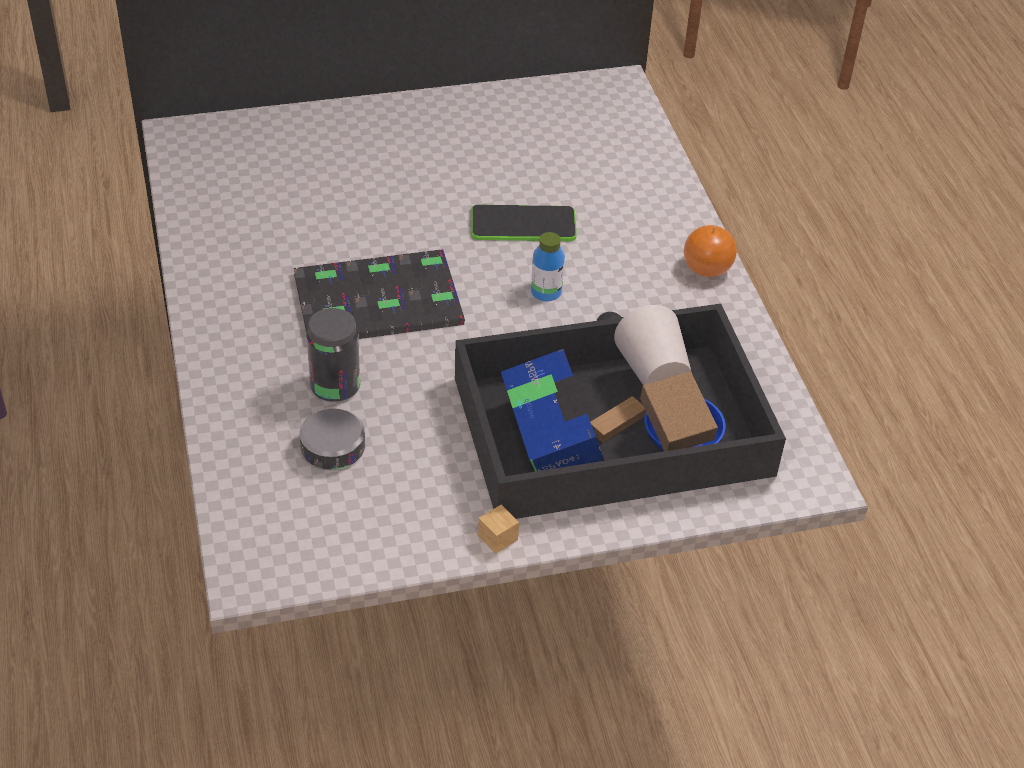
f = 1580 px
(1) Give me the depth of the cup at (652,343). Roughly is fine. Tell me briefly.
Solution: 2.1 m, roughly.
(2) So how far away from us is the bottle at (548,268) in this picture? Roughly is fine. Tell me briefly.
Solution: About 2.3 m from the camera.
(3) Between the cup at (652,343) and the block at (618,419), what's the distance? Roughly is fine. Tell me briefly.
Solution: Around 0.1 m.
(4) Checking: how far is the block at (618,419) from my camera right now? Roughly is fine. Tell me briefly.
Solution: Depth: 2.1 m.
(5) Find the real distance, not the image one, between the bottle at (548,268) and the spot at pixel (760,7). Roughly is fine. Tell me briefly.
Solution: Somewhere around 2.0 m.
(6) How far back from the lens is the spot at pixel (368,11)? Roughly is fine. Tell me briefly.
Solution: Somewhere near 2.5 m.
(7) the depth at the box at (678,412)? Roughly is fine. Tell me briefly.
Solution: It's roughly 2.1 m from the lens.
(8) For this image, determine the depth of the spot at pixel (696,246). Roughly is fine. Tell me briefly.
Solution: Maybe 2.3 m.
